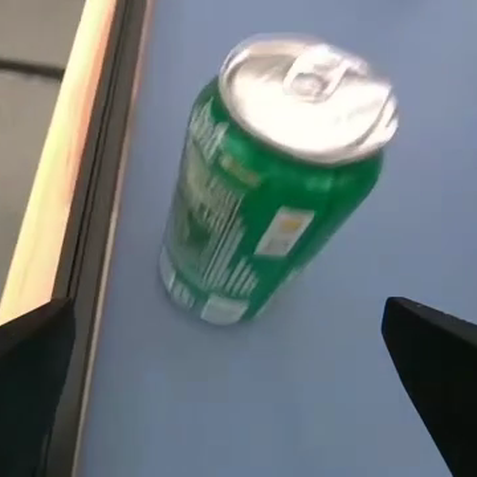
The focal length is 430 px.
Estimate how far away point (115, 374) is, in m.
0.205
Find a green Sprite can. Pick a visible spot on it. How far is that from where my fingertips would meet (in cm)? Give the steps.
Where the fingertips would meet: at (230, 317), depth ≈ 11.0 cm
Green Sprite can: at (294, 123), depth ≈ 13.5 cm
Forward = object depth − fingertip depth = 13.5 − 11.0 = 2.5 cm
Right of the fingertips ≈ 2.3 cm
Down from the fingertips ≈ -5.6 cm
Total distance = √(forward² + right² + down²) = √(2.5² + 2.3² + (-5.6)²) = 6.5 cm
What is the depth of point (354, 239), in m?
0.268
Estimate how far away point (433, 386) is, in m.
0.087
